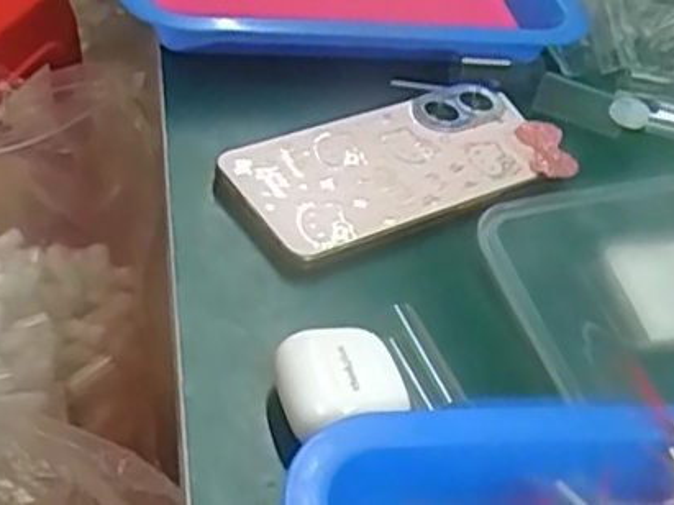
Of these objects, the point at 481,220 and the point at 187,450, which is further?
the point at 481,220

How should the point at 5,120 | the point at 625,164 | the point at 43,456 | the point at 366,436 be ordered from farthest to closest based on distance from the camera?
the point at 5,120
the point at 43,456
the point at 625,164
the point at 366,436

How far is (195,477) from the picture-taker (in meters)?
0.32

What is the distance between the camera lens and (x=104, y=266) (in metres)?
0.91

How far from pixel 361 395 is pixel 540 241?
0.14 m

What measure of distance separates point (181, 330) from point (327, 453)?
0.10m

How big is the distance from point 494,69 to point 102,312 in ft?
1.49

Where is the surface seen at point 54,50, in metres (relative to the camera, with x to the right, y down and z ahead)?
(-0.324, -0.233, 1.069)

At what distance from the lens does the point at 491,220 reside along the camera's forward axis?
42.6 centimetres

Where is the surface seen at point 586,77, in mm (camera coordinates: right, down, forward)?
(145, -102, 550)

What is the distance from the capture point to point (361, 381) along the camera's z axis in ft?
1.09

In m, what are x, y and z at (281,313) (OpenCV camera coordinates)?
(-0.023, 0.025, 0.384)

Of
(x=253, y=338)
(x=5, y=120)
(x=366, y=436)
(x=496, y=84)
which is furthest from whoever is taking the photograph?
(x=5, y=120)

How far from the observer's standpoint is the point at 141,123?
0.82 metres

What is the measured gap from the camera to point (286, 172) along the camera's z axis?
42.5cm

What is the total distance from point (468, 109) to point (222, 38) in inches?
5.24

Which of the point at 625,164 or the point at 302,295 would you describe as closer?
the point at 302,295

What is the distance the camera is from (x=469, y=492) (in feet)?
1.04

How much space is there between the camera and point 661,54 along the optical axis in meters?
0.56

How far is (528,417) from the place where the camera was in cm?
32.1

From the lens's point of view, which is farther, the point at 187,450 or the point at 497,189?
the point at 497,189

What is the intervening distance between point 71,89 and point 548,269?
612 mm

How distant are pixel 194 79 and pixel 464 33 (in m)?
0.15
